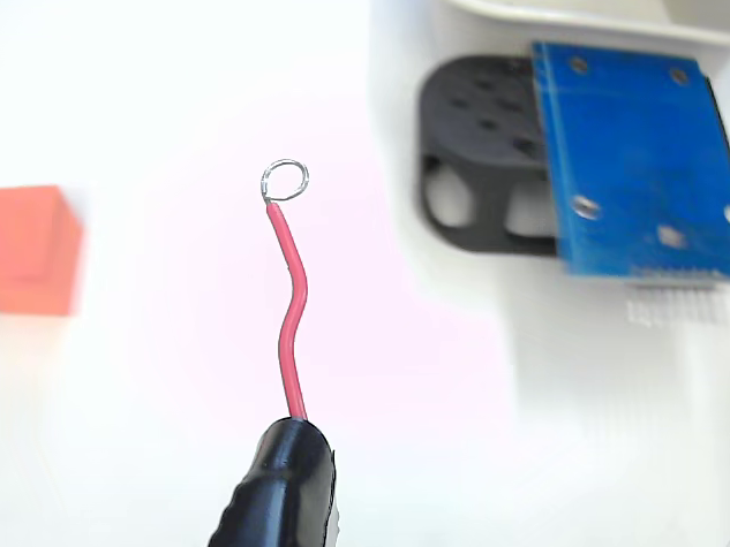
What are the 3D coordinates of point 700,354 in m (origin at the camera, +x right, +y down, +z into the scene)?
(0.167, 0.040, 0.363)

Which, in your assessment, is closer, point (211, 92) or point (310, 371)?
point (310, 371)

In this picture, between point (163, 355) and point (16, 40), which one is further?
point (16, 40)

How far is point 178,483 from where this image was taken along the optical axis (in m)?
0.336

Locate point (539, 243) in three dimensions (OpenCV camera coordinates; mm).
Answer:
(85, -15, 385)

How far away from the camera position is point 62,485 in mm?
333

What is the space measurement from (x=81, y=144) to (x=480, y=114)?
0.227 meters

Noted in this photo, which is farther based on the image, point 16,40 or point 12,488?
point 16,40

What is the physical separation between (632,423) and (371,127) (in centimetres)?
20.8

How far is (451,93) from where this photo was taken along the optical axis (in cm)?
36.2

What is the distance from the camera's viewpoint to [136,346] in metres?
0.367

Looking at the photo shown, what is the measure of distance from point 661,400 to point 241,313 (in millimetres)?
205

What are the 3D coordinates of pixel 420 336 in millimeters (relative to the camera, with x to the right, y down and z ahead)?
(26, 29, 369)

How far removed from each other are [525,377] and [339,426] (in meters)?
0.088

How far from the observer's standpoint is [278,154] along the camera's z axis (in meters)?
0.418

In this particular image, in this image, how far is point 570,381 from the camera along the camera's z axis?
1.174ft

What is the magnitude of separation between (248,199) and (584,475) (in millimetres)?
215

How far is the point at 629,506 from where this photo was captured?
0.329 meters

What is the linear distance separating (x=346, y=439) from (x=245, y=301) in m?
0.084

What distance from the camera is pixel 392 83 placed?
442 millimetres

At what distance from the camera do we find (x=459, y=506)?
1.088 ft
